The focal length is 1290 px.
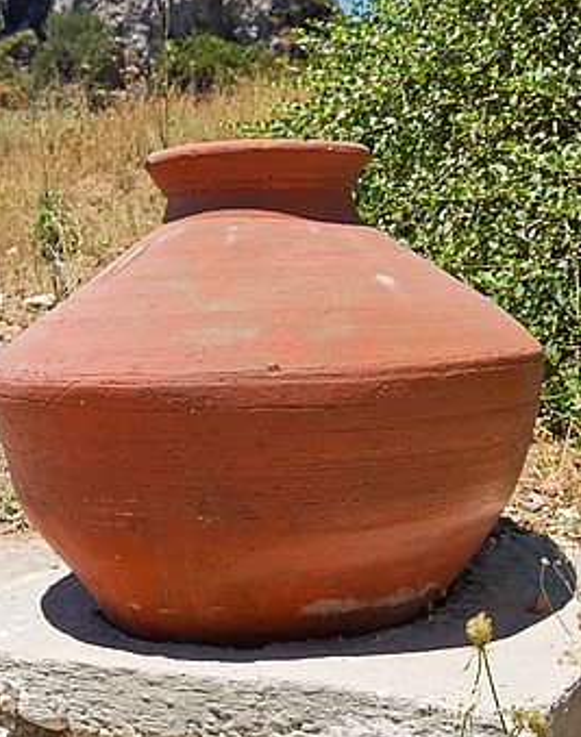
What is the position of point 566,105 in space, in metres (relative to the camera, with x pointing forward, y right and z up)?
(4.68, 1.02, 0.97)

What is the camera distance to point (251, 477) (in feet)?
7.64

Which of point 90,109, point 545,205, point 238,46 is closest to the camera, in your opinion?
point 545,205

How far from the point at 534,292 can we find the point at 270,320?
2.20 m

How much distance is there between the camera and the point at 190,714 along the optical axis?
2.39m

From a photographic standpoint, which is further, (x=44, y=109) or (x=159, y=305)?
(x=44, y=109)

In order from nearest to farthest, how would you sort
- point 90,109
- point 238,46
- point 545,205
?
1. point 545,205
2. point 90,109
3. point 238,46

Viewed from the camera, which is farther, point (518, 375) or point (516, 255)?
point (516, 255)

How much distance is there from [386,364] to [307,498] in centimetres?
28

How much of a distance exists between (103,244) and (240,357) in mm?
4437

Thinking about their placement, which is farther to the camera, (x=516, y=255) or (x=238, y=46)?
(x=238, y=46)

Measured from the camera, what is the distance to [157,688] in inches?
95.3

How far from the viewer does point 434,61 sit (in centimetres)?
505

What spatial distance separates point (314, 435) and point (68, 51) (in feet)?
58.9

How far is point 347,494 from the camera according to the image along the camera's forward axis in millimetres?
2354

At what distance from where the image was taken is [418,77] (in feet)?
16.7

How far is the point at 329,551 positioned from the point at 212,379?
40cm

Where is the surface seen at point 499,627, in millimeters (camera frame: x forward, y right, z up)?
(2655, 430, -532)

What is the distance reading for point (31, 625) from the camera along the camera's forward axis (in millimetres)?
2767

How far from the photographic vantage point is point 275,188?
107 inches

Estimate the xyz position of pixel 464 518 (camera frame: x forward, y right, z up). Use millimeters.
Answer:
(2540, 343, -296)

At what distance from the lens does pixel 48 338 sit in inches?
102

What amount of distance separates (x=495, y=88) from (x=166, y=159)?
241 centimetres
